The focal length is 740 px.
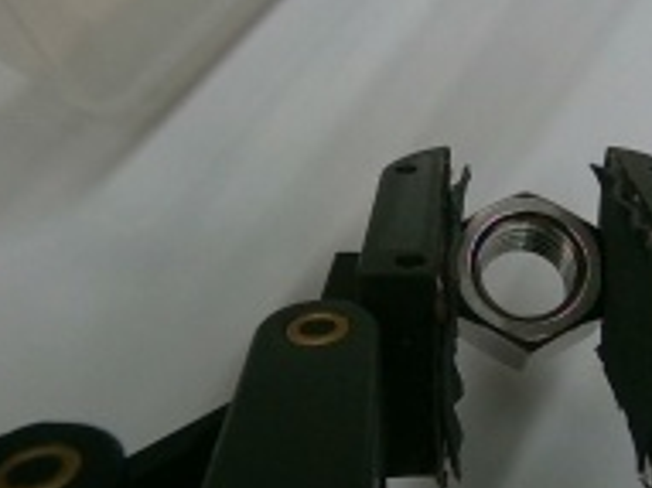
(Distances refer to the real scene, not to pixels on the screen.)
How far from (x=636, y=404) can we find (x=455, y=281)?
0.025 m

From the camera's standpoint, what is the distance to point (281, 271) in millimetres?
138

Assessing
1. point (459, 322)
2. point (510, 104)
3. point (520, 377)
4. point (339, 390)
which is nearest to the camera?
point (339, 390)

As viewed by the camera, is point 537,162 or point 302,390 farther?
point 537,162

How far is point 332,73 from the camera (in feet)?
0.507

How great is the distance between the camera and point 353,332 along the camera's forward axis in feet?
0.235

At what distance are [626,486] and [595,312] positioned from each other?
4.3 centimetres

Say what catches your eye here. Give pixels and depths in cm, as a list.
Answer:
- small silver hexagonal steel nut (527, 281): 12.0 cm

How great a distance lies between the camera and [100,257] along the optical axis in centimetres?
14.3

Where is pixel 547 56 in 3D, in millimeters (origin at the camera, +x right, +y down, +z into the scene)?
(47, -40, 150)

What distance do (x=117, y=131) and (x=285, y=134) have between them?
0.108ft

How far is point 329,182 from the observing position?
0.144 m

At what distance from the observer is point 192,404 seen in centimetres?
13.0

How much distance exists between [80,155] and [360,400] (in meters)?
0.107

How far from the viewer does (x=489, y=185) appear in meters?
0.140

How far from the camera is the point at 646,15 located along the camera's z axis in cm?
15.2

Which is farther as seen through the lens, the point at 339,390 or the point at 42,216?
the point at 42,216

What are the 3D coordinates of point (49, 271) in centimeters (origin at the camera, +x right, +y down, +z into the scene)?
(-4.8, 0.4, 14.4)
